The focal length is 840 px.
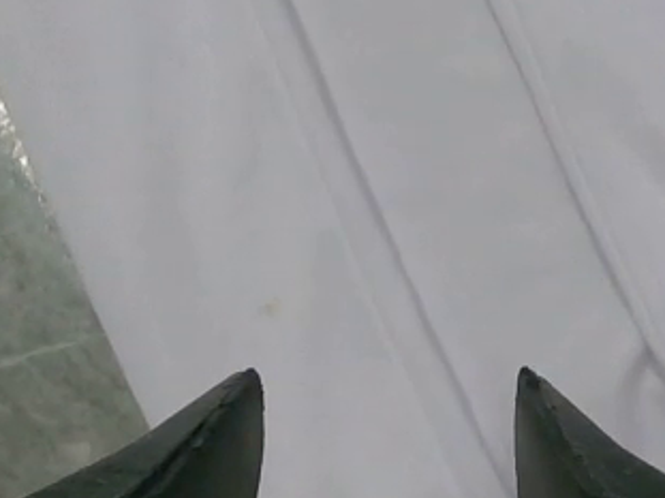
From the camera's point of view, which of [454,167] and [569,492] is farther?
[454,167]

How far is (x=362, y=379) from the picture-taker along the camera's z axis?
27.0 cm

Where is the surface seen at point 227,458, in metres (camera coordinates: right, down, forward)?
(-0.015, 0.030, 0.122)

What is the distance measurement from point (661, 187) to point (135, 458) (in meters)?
0.210

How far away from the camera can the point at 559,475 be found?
9.5cm

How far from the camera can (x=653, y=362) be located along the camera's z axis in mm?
261

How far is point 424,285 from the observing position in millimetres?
269

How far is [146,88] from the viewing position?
0.922 ft

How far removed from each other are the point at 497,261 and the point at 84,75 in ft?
0.480

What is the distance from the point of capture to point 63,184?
282 mm

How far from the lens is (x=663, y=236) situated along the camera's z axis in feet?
0.860

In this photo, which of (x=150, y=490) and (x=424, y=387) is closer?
(x=150, y=490)

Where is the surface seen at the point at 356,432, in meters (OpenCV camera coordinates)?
(0.008, 0.059, 0.269)

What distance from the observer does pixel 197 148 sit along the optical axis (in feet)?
0.914

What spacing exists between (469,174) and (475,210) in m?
0.012

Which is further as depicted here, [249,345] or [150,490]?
[249,345]

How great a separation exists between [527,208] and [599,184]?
0.081ft

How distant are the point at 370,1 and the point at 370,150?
0.159 feet

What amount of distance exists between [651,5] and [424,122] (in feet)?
0.271

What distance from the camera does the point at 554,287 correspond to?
10.43 inches

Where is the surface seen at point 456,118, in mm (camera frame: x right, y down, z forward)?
(40, -42, 271)
